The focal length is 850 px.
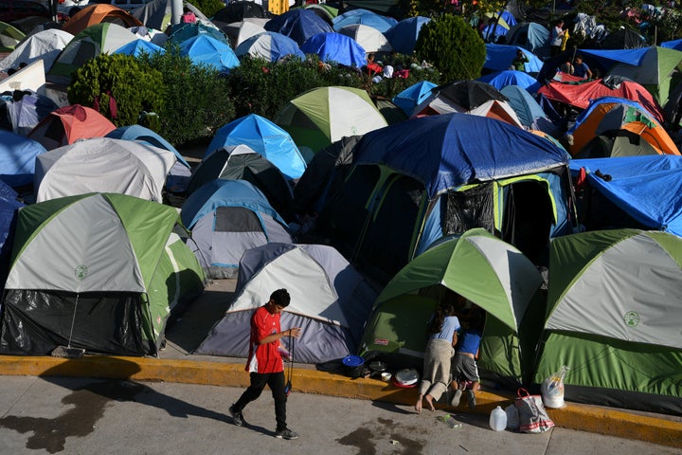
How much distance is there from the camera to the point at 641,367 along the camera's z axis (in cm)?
795

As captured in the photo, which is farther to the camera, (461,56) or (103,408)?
(461,56)

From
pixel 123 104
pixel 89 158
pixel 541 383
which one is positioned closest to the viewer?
pixel 541 383

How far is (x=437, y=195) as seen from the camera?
10.4 m

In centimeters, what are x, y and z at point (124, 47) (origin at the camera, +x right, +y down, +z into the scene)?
(-541, -448, 2111)

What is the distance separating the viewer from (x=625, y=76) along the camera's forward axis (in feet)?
71.5

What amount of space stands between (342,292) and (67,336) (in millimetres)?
2991

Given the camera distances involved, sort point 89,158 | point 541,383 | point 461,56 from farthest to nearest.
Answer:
point 461,56 → point 89,158 → point 541,383

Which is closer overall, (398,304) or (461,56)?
(398,304)

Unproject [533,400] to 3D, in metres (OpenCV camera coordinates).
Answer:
(1.77, 1.59, 7.75)

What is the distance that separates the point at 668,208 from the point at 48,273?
25.1 ft

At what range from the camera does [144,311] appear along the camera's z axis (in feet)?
29.4

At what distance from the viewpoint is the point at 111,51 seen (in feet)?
70.5

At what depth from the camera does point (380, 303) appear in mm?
8734

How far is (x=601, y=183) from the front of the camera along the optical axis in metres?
11.6

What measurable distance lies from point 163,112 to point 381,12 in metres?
22.6

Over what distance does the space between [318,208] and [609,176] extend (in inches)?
174

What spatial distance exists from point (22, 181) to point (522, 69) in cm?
1612

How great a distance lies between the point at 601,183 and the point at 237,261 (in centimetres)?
507

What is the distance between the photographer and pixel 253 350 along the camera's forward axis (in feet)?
24.1

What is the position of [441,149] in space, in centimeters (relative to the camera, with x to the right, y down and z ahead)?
(127, -99, 1066)

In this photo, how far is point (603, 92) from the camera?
19953mm

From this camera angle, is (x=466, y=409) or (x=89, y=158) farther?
(x=89, y=158)
